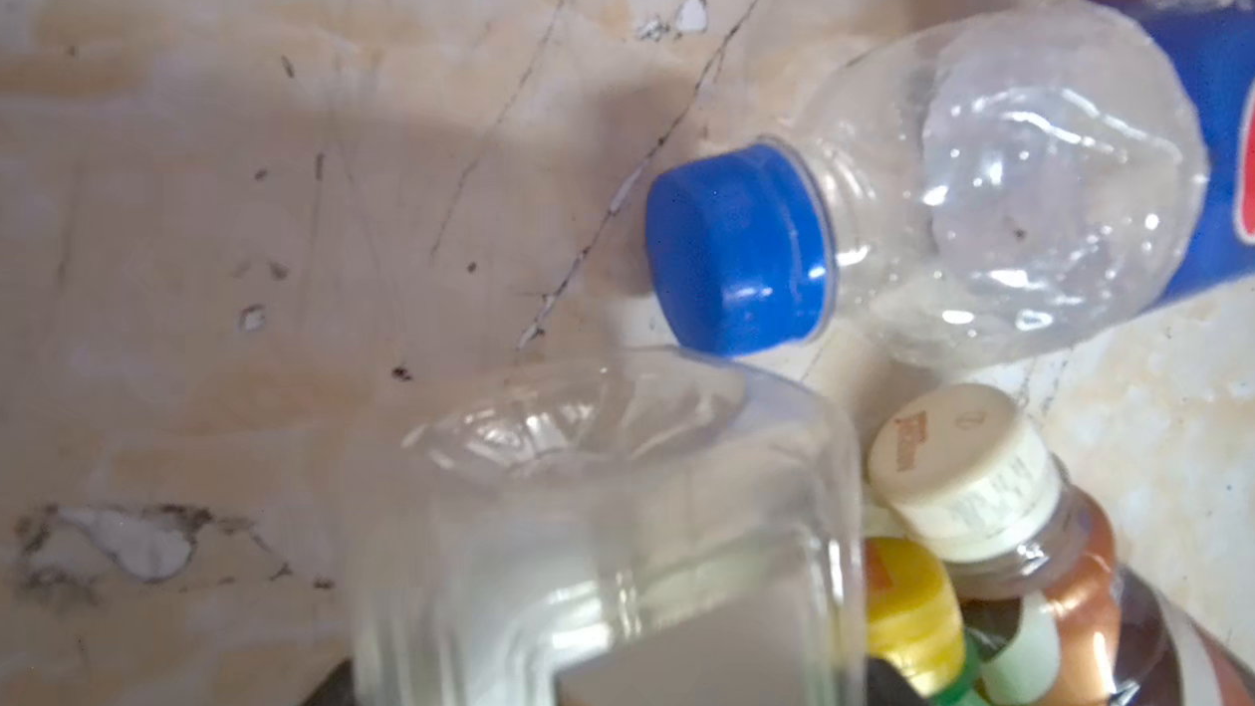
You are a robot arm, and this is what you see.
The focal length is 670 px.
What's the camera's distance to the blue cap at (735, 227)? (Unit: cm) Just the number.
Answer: 9.6
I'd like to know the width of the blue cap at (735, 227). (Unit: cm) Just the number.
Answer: 2.7
